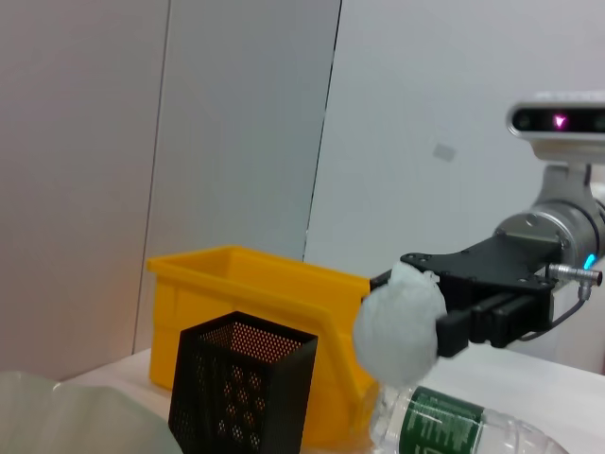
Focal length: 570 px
Q1. Where along the depth axis is the spot at pixel (330, 382), counting from the camera?
A1. About 45.2 cm from the camera.

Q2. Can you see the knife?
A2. no

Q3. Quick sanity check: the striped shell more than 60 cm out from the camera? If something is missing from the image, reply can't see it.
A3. can't see it

Q4. what is distance of the pen holder to the camera
If something is missing from the image, reply can't see it.
A4. I'd estimate 36.0 cm.

